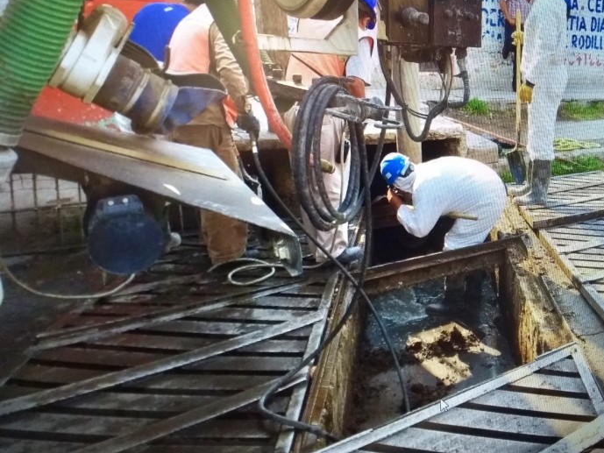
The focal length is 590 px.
Q: Out of the steel hose coupling and the shovel, which one is the farther away?
A: The shovel.
Q: I'd like to know which is nearer the camera: the rubber boot at (537, 185) or the spot at (82, 70).
A: The spot at (82, 70).
Q: Please report the distance between the lens and the spot at (555, 34).
A: 3.13 metres.
Q: How far away does the spot at (51, 265) sit from the point where this was shot?
A: 3.82 metres.
Q: Compute the depth of the spot at (444, 198) in camera coordinates.
A: 4.30 metres.
Q: How long would a straight line from the spot at (82, 70) to the rubber boot at (537, 185) be?
A: 3.06 metres.
